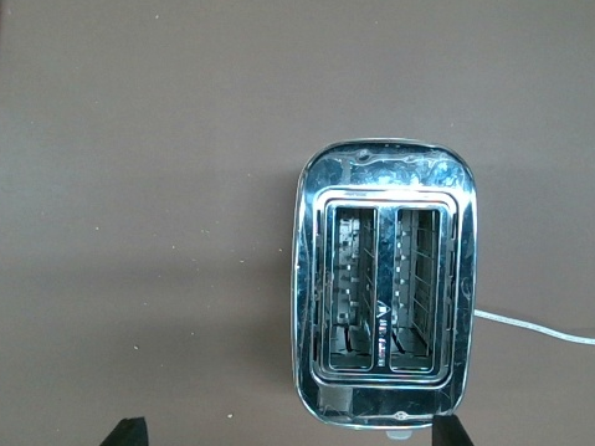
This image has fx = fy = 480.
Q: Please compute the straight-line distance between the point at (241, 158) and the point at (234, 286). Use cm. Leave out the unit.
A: 15.4
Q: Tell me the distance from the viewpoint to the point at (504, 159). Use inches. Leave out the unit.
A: 22.1
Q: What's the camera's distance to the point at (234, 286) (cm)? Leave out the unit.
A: 58.7
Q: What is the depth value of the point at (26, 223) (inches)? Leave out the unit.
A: 23.6
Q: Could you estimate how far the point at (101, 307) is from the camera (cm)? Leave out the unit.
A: 59.6
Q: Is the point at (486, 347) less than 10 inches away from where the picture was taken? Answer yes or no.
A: no
